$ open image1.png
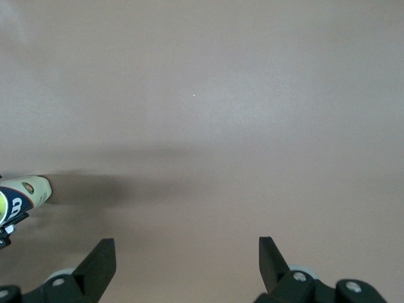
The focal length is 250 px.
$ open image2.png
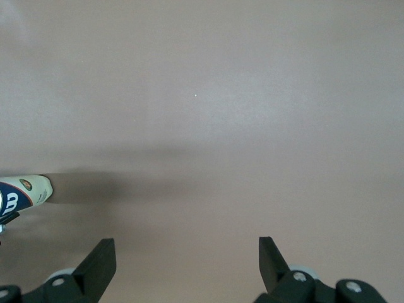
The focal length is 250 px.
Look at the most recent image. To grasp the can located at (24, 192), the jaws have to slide left.
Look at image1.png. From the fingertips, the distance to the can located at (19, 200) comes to 43.4 centimetres.
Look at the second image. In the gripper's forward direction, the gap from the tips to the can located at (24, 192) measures 29.8 centimetres.
